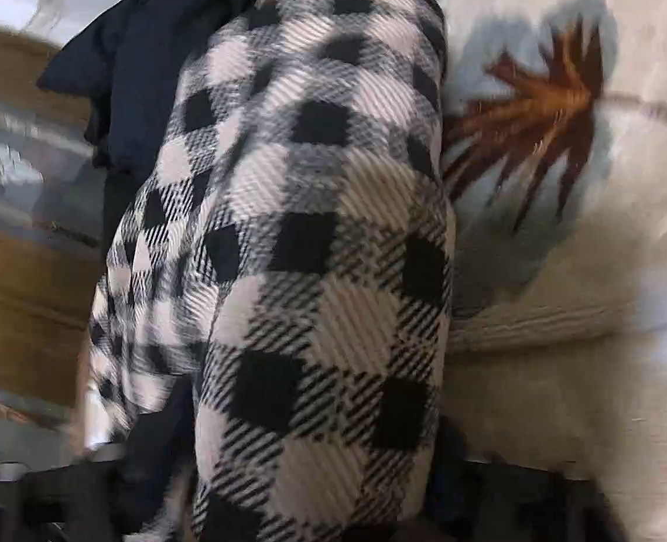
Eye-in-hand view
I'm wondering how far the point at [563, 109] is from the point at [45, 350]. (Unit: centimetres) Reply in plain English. Measured point to point, the point at [45, 350] and the point at [563, 109] are 114.0 cm apart.
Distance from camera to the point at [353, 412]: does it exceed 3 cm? Yes.
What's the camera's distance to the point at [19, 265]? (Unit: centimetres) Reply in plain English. In this image, the depth of the point at [19, 265] is roughly 70.5 cm.
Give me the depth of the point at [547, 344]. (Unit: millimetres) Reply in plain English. Looking through the camera, the point at [547, 344] is about 81 mm away.
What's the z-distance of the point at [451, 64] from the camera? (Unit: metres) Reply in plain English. Looking through the camera, the point at [451, 64] is about 0.133 m away.
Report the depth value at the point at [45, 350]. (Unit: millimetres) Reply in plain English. Along the camera's viewing axis, the point at [45, 350] is 759 mm out.
